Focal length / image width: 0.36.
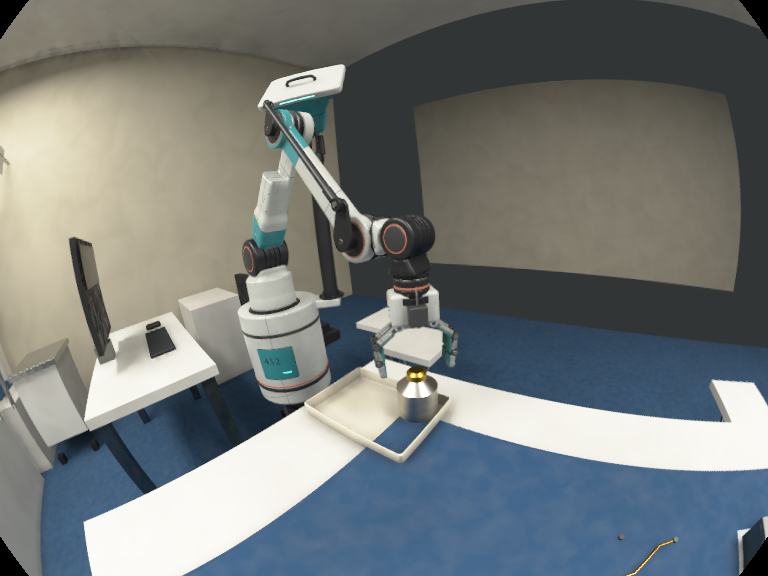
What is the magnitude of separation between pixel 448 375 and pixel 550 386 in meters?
0.757

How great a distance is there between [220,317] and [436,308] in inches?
81.24

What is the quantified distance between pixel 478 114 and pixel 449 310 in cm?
401.2

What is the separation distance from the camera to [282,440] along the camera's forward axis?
508 mm

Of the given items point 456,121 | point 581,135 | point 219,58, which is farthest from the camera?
point 456,121

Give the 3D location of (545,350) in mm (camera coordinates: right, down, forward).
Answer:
(1371, 531, 2024)

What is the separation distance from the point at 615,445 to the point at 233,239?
10.684ft

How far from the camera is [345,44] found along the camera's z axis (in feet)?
8.246

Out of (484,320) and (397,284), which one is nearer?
(397,284)

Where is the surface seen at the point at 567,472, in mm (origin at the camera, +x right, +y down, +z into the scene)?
(316, 318, 324)

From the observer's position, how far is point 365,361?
225.0 cm

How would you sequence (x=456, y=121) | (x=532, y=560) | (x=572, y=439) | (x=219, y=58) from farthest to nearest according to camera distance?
(x=456, y=121) > (x=219, y=58) > (x=572, y=439) > (x=532, y=560)

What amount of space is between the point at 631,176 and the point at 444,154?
3716 millimetres

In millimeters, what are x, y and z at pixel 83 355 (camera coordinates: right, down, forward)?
(-2794, 628, 1396)

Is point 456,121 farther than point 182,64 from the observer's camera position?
Yes

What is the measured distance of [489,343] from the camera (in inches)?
90.68

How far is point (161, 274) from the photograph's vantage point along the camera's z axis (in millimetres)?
2075

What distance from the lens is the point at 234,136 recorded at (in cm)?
245.8

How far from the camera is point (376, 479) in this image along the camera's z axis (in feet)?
1.298

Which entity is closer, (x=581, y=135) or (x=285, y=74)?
(x=285, y=74)

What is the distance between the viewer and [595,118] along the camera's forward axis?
3114mm

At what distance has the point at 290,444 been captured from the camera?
0.497 meters

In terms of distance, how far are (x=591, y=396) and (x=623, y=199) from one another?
398.9 centimetres
